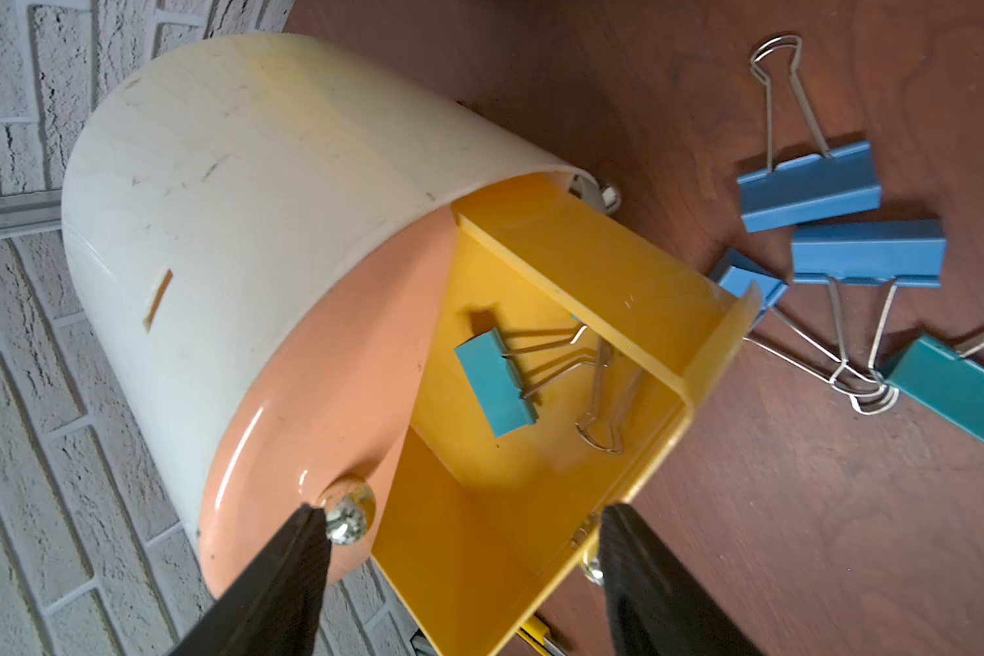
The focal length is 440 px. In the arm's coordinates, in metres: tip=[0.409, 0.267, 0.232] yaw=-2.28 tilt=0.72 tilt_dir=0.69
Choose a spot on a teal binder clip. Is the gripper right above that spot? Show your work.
Teal binder clip: at (975, 397)
Where the gripper would land: (715, 280)
Offset right in the picture ≈ 0.106 m
Offset up in the picture ≈ -0.027 m
Picture right, in the arm's axes = (cos(yaw), sin(yaw)) = (cos(-2.28), sin(-2.28)) = (-0.651, -0.759)
Picture up, in the arm's axes = (-sin(yaw), cos(yaw)) = (0.759, -0.651)
Move = offset right × picture right + offset up × picture up = 0.106 × (-0.651, -0.759) + (-0.027) × (0.759, -0.651) = (-0.089, -0.063) m
Goal = tip + move = (0.409, 0.267) + (-0.089, -0.063) = (0.320, 0.204) m
Distance to move = √((-0.089)² + (-0.063)²) = 0.109 m
Lined up (within 0.02 m)? 0.109 ≥ 0.02, so no
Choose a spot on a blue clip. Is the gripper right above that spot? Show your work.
Blue clip: at (818, 185)
Where the gripper would land: (715, 280)
Offset right in the picture ≈ 0.034 m
Offset up in the picture ≈ 0.051 m
Picture right, in the arm's axes = (cos(yaw), sin(yaw)) = (cos(-2.28), sin(-2.28)) = (-0.651, -0.759)
Picture up, in the arm's axes = (-sin(yaw), cos(yaw)) = (0.759, -0.651)
Move = offset right × picture right + offset up × picture up = 0.034 × (-0.651, -0.759) + 0.051 × (0.759, -0.651) = (0.017, -0.059) m
Goal = tip + move = (0.409, 0.267) + (0.017, -0.059) = (0.426, 0.208) m
Distance to move = √(0.017² + (-0.059)²) = 0.061 m
Lined up (within 0.02 m)? 0.061 ≥ 0.02, so no
